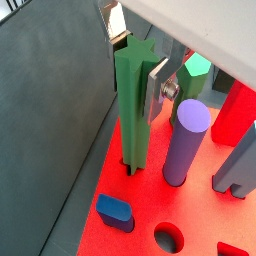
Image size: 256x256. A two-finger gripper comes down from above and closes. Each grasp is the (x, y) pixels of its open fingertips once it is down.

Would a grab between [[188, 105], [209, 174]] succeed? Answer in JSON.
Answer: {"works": true}

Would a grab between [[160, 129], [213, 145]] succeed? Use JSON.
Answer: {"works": true}

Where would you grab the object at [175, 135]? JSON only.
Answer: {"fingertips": [[163, 125], [210, 151]]}

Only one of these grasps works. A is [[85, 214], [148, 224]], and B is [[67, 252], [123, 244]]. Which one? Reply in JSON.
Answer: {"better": "A", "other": "finger_hits_object"}

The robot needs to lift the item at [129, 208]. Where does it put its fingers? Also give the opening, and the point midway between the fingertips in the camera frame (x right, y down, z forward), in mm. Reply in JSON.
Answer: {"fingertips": [[111, 238], [120, 196]], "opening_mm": 38, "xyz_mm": [-10, 81, 192]}

